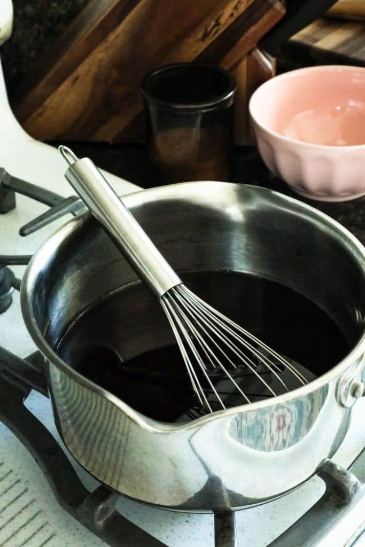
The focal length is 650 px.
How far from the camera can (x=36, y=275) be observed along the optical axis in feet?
1.14

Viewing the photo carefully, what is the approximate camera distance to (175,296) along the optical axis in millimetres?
377

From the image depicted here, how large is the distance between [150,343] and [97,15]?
335 millimetres

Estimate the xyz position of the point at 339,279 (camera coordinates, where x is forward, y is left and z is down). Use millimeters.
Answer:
(380, -92, 3)

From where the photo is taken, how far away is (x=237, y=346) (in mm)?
395

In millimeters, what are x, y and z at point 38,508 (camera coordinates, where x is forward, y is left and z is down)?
(344, 76, 124)

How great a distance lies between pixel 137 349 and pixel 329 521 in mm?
152

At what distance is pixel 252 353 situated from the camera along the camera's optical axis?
384 mm

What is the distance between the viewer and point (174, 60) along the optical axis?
609mm

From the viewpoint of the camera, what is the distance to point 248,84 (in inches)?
24.3

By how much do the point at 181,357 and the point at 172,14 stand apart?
1.11 ft

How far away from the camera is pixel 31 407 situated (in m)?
0.40

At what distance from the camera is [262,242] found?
0.42 m

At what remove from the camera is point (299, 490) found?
1.14 ft

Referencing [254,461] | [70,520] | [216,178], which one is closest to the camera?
[254,461]

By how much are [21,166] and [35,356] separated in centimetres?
27

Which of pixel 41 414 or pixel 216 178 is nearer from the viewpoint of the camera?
pixel 41 414

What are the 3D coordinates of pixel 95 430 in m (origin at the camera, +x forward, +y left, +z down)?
(0.29, 0.04, 0.07)

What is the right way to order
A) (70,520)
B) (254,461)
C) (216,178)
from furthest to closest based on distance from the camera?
1. (216,178)
2. (70,520)
3. (254,461)

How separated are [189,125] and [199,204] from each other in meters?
0.14

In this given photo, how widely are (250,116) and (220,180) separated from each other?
0.21ft

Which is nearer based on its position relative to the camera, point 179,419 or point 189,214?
point 179,419

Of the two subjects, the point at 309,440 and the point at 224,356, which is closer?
the point at 309,440
